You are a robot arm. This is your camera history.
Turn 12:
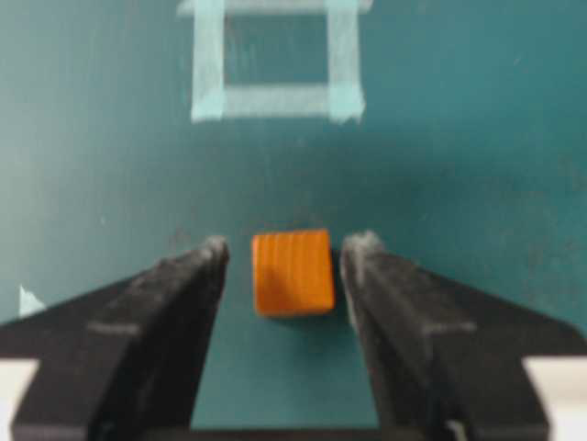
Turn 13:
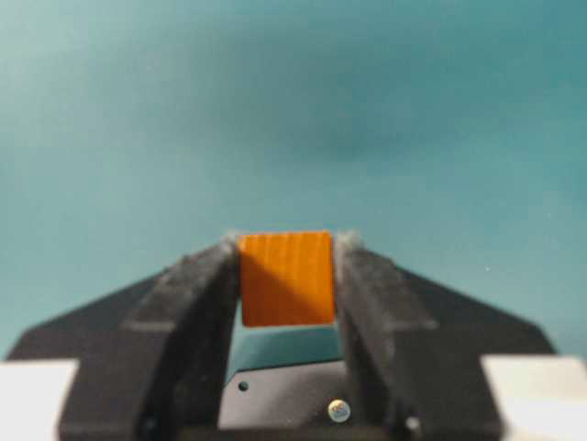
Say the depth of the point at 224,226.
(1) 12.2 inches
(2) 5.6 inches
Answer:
1
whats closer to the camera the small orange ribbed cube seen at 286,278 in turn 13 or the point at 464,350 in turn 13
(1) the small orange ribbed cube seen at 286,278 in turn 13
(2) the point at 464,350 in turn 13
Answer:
2
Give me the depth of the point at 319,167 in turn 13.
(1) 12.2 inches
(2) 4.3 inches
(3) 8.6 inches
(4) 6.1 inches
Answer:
1
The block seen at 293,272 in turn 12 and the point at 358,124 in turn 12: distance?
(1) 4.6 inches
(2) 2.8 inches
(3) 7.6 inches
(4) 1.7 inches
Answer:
2
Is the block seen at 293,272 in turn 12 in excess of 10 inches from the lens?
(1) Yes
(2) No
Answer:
2
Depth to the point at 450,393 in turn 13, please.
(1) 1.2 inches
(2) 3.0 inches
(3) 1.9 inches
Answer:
2
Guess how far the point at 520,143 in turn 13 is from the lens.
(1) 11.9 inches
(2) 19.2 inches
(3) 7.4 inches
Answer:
1
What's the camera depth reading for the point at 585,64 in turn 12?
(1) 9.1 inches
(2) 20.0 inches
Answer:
1
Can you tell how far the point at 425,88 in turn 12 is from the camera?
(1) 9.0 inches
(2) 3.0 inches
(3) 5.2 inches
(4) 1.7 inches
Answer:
1
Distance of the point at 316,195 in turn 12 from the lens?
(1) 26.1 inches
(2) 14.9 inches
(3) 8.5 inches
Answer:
3
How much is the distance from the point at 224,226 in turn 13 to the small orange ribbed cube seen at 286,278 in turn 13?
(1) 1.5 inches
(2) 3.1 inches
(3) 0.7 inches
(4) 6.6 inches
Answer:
4
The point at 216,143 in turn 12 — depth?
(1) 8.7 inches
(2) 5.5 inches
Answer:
1
